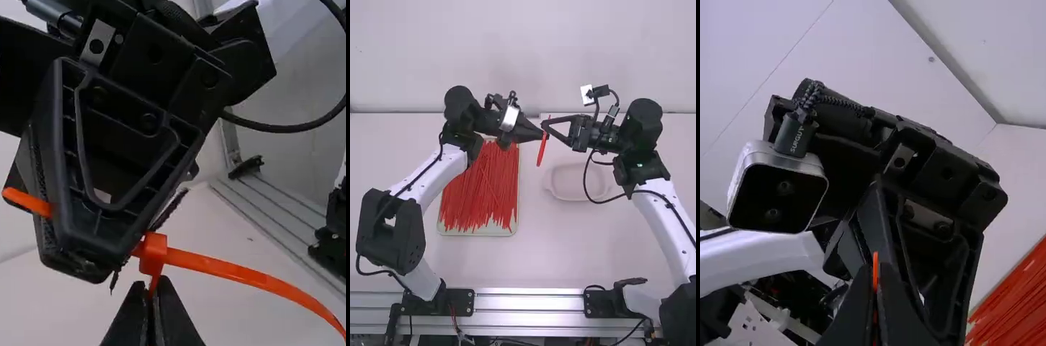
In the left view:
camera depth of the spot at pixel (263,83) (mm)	238
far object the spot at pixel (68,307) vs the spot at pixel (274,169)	spot at pixel (274,169)
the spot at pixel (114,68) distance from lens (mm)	135
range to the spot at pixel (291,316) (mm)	501
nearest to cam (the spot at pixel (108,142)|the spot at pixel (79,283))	spot at pixel (108,142)
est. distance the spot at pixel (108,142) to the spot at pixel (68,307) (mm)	619
